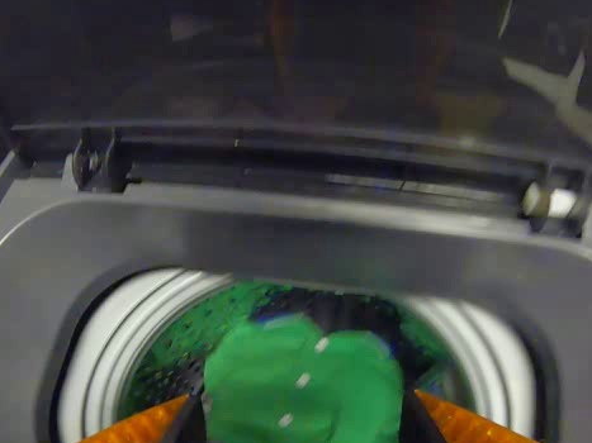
Give me the range from the camera to the spot at pixel (307, 106). In cm, please. Leave out the unit.
Answer: 18.4
Give me the range from the camera to the spot at pixel (491, 228). In cm, please. Leave out the unit.
Answer: 19.4
Give me the range from the camera to the spot at pixel (358, 80). In cm, please. Leave out the unit.
Answer: 16.9
Give me the range from the camera to the spot at pixel (378, 189). In cm, please. Leave out the unit.
Answer: 21.1
Give me the range from the camera to the spot at pixel (109, 32). In cm, please. Leave out the unit.
Answer: 15.9
